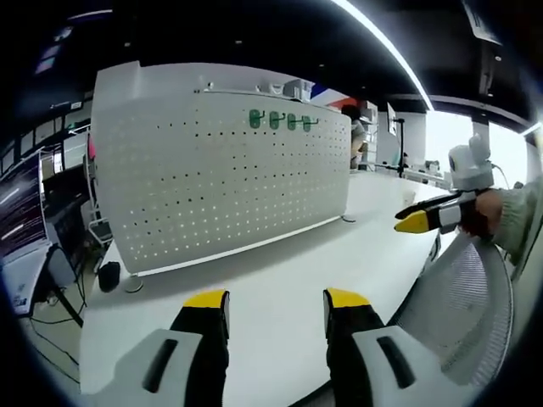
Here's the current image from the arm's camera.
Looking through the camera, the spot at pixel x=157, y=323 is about twenty-one centimetres away.
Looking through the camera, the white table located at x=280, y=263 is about thirty-nine centimetres away.
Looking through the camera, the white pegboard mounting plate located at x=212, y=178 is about thirty-five centimetres away.
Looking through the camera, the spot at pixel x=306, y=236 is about fifty-one centimetres away.
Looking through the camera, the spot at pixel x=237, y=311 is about twenty-six centimetres away.
